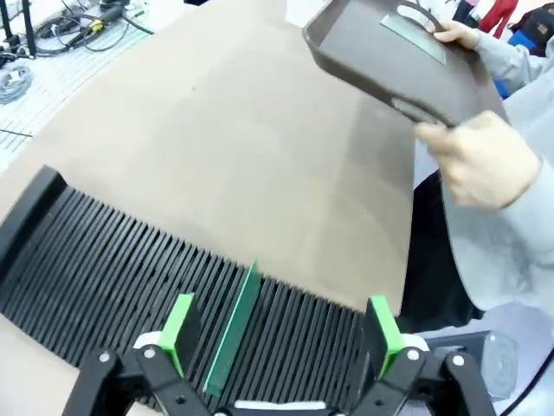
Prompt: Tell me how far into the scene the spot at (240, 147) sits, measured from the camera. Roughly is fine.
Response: The spot at (240, 147) sits about 44 centimeters away.

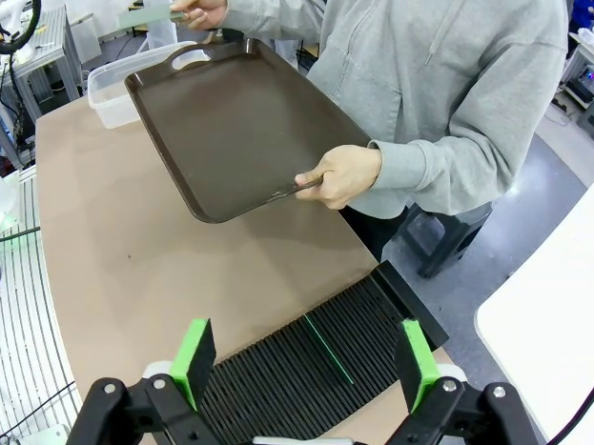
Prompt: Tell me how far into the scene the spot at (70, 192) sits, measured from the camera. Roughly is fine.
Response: The spot at (70, 192) sits about 66 centimeters away.

